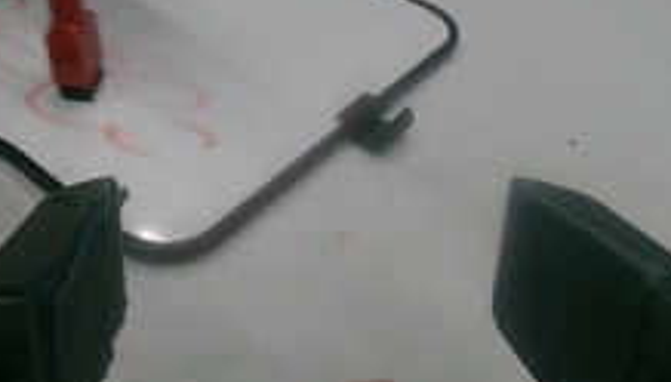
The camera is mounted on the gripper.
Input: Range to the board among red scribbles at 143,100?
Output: Approx. 206 mm
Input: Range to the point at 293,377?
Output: Approx. 154 mm
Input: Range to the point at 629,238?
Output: Approx. 83 mm
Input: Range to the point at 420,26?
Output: Approx. 258 mm
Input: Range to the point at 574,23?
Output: Approx. 282 mm
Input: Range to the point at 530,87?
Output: Approx. 247 mm
